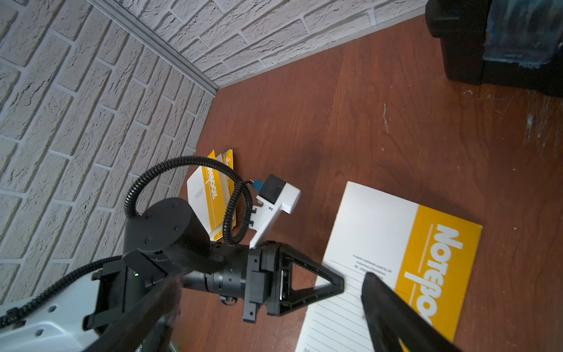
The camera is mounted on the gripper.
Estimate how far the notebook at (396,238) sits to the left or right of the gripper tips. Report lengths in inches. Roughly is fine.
Laterally, the notebook at (396,238) lies away from the gripper tips by 5 in right.

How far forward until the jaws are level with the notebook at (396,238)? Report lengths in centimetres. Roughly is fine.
The fingertips would draw even with the notebook at (396,238) after a forward move of 10 cm.

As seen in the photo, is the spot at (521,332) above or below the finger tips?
The spot at (521,332) appears below the finger tips in the photo.

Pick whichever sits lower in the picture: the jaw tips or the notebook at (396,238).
In the picture, the jaw tips appear lower than the notebook at (396,238).

